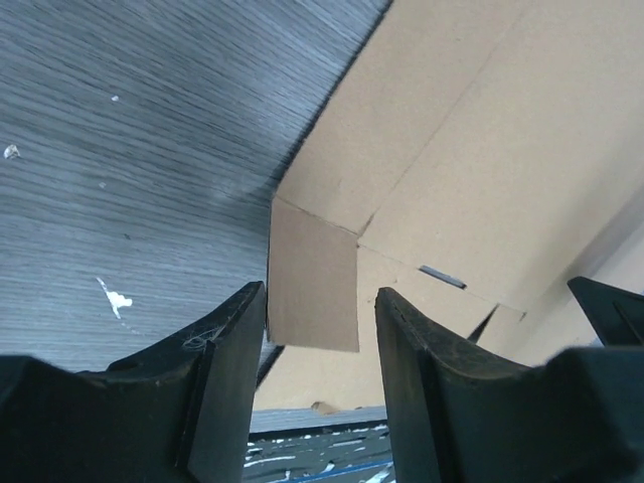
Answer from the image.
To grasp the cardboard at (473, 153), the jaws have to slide right.
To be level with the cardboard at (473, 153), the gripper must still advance 8.6 centimetres.
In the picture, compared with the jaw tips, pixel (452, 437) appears lower.
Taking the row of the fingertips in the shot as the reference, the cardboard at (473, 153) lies above it.
